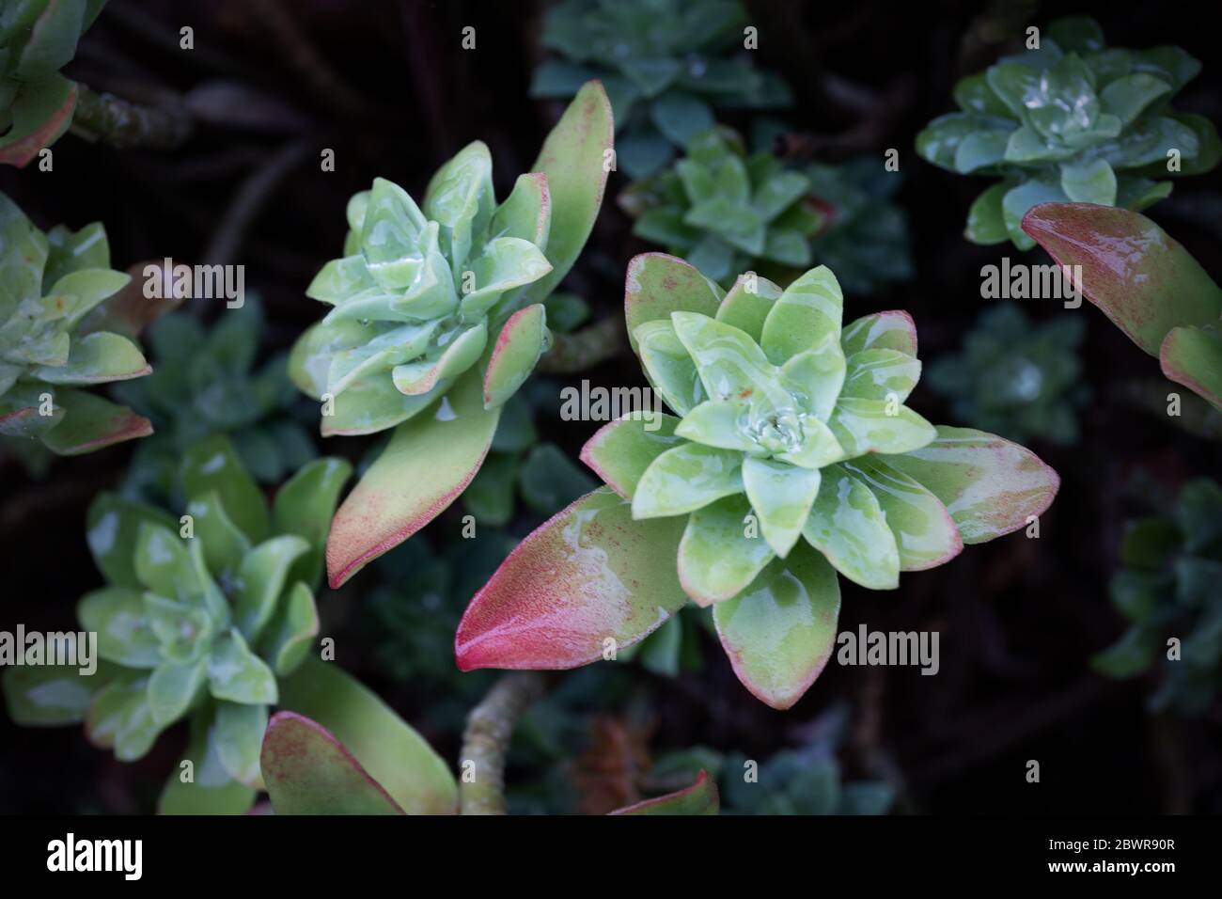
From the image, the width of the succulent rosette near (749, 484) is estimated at 95 millimetres.
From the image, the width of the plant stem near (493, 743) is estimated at 9 millimetres.
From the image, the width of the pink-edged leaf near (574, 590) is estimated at 23 millimetres.
